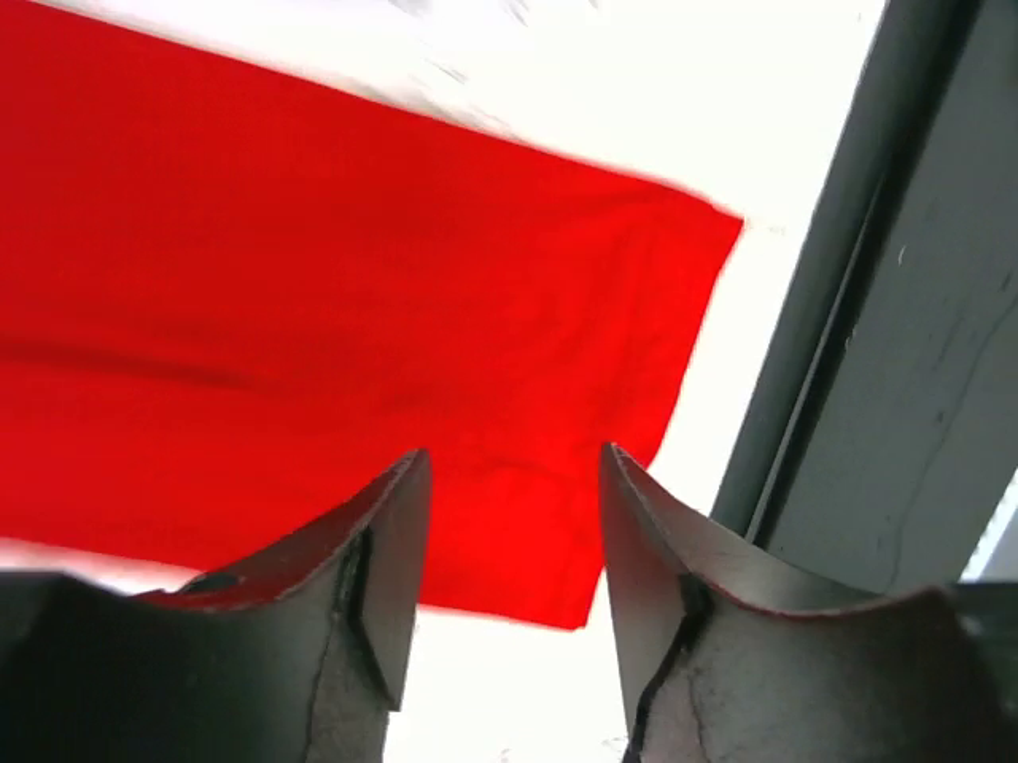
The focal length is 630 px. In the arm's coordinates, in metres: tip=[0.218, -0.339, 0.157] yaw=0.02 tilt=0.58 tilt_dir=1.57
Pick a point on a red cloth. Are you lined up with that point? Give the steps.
Red cloth: pixel (277, 282)
Spot straight below the gripper: (509, 331)
Offset right in the image: about -0.104 m
Offset up in the image: about 0.024 m
Image right, in the arm's axes = (cos(yaw), sin(yaw)) = (cos(0.02), sin(0.02)) = (1.000, 0.020)
Image up, in the arm's axes = (-sin(yaw), cos(yaw)) = (-0.020, 1.000)
Move = offset right * image right + offset up * image up = -0.104 * (1.000, 0.020) + 0.024 * (-0.020, 1.000) = (-0.104, 0.022) m
New position = tip + move = (0.218, -0.339) + (-0.104, 0.022) = (0.114, -0.317) m
Distance to move = sqrt((-0.104)^2 + 0.022^2) = 0.106 m
Lined up (within 0.02 m)? 0.106 >= 0.02, so no
